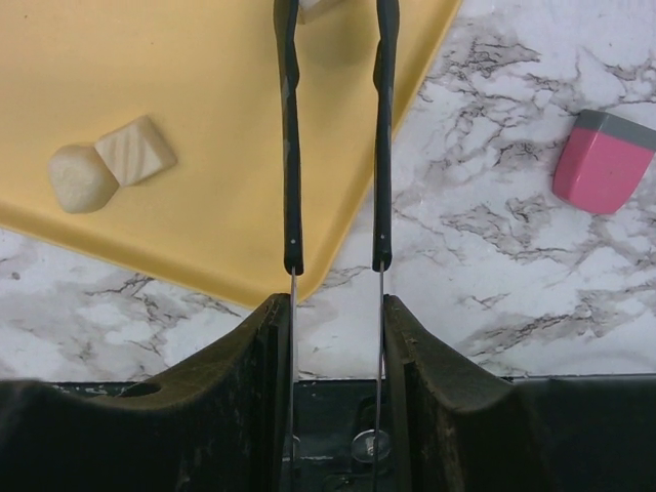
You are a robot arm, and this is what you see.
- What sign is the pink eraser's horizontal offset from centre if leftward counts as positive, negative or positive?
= negative
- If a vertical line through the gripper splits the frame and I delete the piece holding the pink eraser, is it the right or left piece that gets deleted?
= right
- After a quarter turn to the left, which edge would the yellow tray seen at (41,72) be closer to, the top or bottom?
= bottom
